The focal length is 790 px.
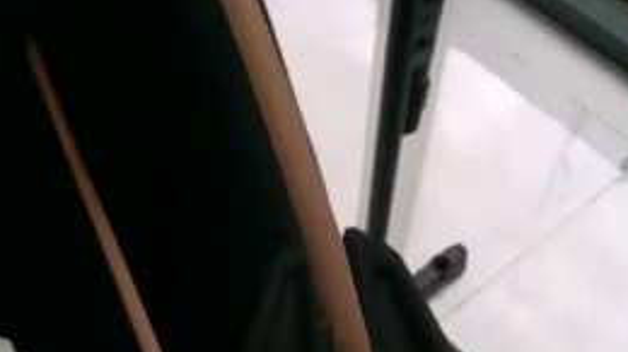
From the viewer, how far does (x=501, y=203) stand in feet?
4.54

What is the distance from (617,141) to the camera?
4.830ft

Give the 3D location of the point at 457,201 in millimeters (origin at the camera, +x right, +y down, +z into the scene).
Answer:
(247, 47, 1384)

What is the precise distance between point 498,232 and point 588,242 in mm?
149

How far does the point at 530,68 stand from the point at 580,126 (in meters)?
0.16

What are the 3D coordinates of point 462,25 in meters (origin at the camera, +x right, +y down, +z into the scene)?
(0.295, -0.298, 1.644)

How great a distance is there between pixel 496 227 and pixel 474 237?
43 millimetres

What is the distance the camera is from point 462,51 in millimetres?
1603

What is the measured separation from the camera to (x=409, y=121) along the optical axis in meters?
0.79

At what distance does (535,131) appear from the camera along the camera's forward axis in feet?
4.87

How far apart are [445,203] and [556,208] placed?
7.48 inches

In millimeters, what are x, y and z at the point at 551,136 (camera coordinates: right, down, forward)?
(431, -69, 1478)

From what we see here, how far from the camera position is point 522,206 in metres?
1.38

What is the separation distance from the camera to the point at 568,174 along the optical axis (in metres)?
1.42

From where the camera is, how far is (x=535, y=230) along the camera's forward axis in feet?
4.43

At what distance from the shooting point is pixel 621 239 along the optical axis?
1345mm
